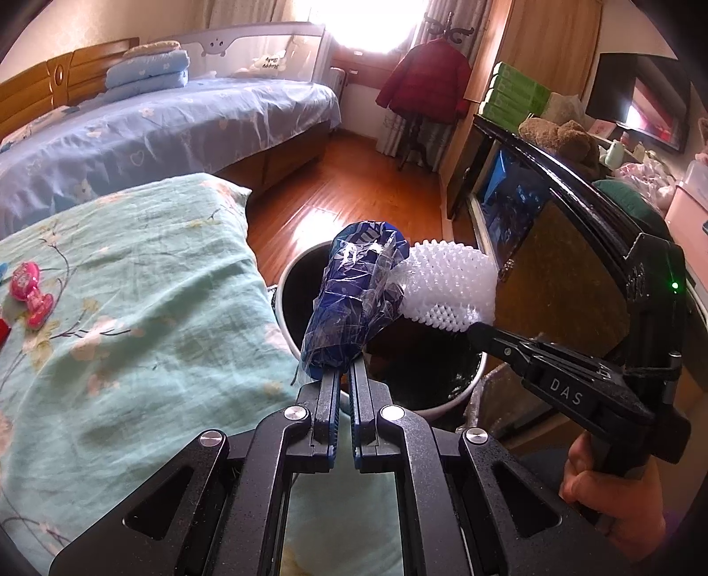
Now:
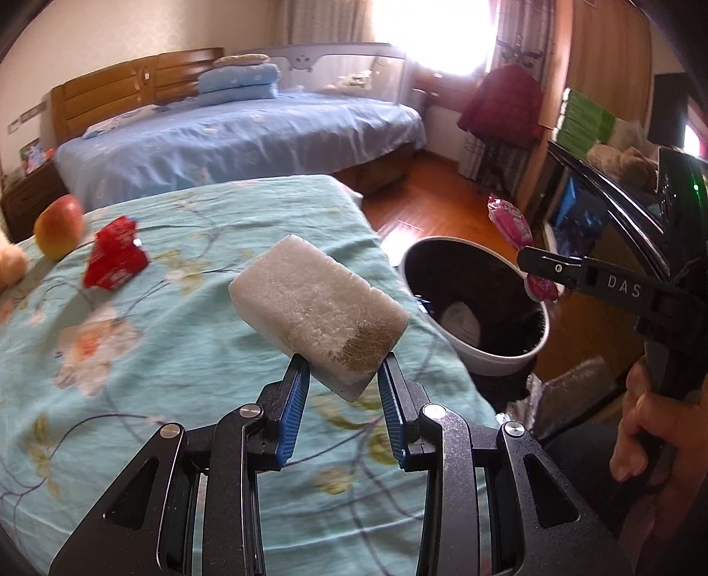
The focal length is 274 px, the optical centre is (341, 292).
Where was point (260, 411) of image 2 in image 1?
on the gripper
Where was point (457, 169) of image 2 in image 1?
[376, 146]
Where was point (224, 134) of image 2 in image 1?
[108, 136]
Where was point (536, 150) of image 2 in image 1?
[461, 124]
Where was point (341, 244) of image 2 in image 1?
[192, 279]
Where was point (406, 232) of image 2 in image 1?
[320, 217]
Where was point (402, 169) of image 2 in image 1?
[315, 151]
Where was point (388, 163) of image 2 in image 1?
[299, 146]
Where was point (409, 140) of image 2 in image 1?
[323, 119]
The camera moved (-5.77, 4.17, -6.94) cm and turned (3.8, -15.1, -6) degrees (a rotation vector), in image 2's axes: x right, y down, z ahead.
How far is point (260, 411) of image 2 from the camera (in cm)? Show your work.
In image 1: it moves with the camera, so can't triangulate
Depth ≈ 7.7 cm
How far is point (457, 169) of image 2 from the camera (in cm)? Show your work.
In image 1: (376, 146)
Lens distortion: too large to triangulate
Depth ≈ 214.8 cm
